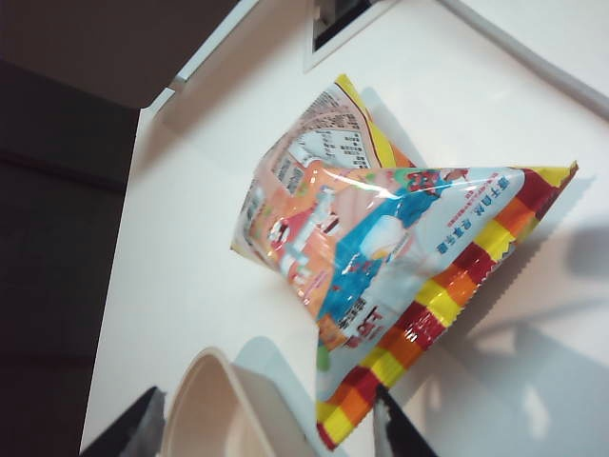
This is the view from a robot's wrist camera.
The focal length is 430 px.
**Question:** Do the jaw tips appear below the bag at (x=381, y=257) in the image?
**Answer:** Yes.

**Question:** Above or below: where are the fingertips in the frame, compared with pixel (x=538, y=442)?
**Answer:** In the frame, the fingertips are above pixel (x=538, y=442).

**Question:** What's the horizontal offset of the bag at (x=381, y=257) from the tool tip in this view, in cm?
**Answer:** The side-to-side move that centers the gripper on the bag at (x=381, y=257) is 3.4 cm right.

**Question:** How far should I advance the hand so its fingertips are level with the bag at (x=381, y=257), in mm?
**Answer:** The forward distance from the fingertips along the gripper's axis to the bag at (x=381, y=257) is 73 mm.

